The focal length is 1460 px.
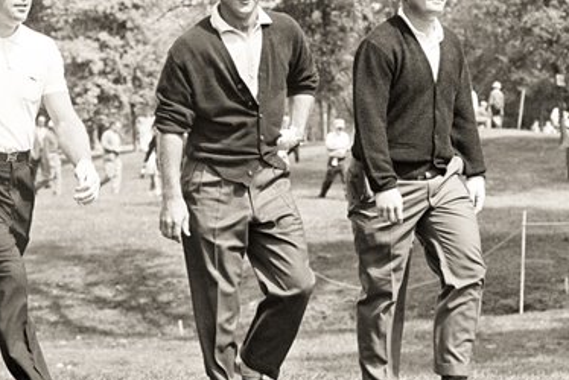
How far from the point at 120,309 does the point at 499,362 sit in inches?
350

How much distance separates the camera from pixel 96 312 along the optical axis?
22525mm

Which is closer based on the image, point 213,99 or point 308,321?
point 213,99

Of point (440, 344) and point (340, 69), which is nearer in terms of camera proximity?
point (440, 344)

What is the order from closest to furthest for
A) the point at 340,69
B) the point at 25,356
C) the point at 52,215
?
the point at 25,356 → the point at 52,215 → the point at 340,69

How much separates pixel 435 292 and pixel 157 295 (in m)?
4.41

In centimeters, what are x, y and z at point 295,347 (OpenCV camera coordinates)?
(14, 188, 1744)

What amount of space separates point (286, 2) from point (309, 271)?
30368 millimetres

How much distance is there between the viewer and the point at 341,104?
5816cm

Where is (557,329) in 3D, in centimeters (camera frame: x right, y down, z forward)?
(328, 167, 1761)

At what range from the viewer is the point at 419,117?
7523 mm

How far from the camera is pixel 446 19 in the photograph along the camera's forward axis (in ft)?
184

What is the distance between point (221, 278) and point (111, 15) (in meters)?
52.4

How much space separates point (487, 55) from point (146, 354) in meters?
54.1

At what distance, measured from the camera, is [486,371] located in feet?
44.3

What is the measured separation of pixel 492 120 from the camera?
64.5 metres

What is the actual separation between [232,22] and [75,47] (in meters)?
51.9

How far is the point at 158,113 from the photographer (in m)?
7.23

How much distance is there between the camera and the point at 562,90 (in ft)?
177

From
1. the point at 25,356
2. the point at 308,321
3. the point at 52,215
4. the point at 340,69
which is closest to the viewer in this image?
the point at 25,356

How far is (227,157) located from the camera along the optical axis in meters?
7.29

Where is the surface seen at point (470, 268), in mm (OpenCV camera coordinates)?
(955, 402, 7509)

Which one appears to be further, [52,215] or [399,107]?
[52,215]
